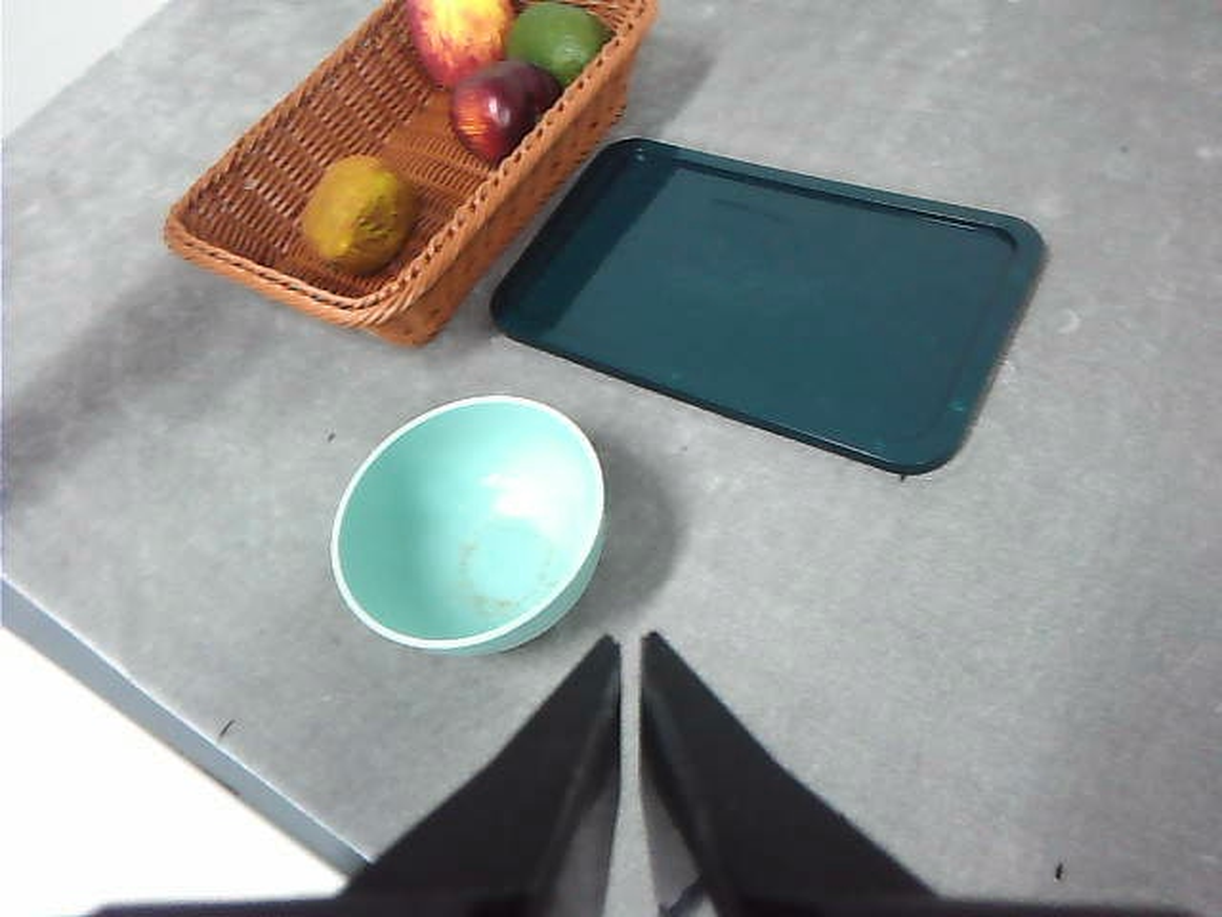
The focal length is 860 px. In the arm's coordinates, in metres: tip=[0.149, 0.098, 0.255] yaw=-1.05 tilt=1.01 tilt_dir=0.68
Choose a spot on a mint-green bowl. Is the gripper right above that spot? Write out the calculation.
Mint-green bowl: at (472, 522)
Going straight down, the gripper lands at: (784, 911)
Gap right in the image: about -0.132 m
Gap up in the image: about 0.170 m
Image right, in the arm's axes = (cos(yaw), sin(yaw)) = (cos(-1.05), sin(-1.05)) = (0.498, -0.867)
Image up, in the arm's axes = (-sin(yaw), cos(yaw)) = (0.867, 0.498)
Move = gap right * image right + gap up * image up = -0.132 * (0.498, -0.867) + 0.170 * (0.867, 0.498) = (0.082, 0.199) m
New position = tip + move = (0.149, 0.098) + (0.082, 0.199) = (0.231, 0.297) m
Distance to move = sqrt(0.082^2 + 0.199^2) = 0.215 m
Lined up (within 0.02 m)? 0.215 >= 0.02, so no
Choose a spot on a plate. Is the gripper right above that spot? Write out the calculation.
Plate: at (783, 295)
Going straight down, the gripper lands at: (784, 911)
Gap right in the image: about 0.032 m
Gap up in the image: about 0.286 m
Image right, in the arm's axes = (cos(yaw), sin(yaw)) = (cos(-1.05), sin(-1.05)) = (0.498, -0.867)
Image up, in the arm's axes = (-sin(yaw), cos(yaw)) = (0.867, 0.498)
Move = gap right * image right + gap up * image up = 0.032 * (0.498, -0.867) + 0.286 * (0.867, 0.498) = (0.264, 0.115) m
New position = tip + move = (0.149, 0.098) + (0.264, 0.115) = (0.413, 0.213) m
Distance to move = sqrt(0.264^2 + 0.115^2) = 0.288 m
Lined up (within 0.02 m)? 0.288 >= 0.02, so no
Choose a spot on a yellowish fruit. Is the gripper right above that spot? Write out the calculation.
Yellowish fruit: at (358, 213)
Going straight down, the gripper lands at: (784, 911)
Gap right in the image: about -0.193 m
Gap up in the image: about 0.341 m
Image right, in the arm's axes = (cos(yaw), sin(yaw)) = (cos(-1.05), sin(-1.05)) = (0.498, -0.867)
Image up, in the arm's axes = (-sin(yaw), cos(yaw)) = (0.867, 0.498)
Move = gap right * image right + gap up * image up = -0.193 * (0.498, -0.867) + 0.341 * (0.867, 0.498) = (0.200, 0.337) m
New position = tip + move = (0.149, 0.098) + (0.200, 0.337) = (0.349, 0.435) m
Distance to move = sqrt(0.200^2 + 0.337^2) = 0.392 m
Lined up (within 0.02 m)? 0.392 >= 0.02, so no
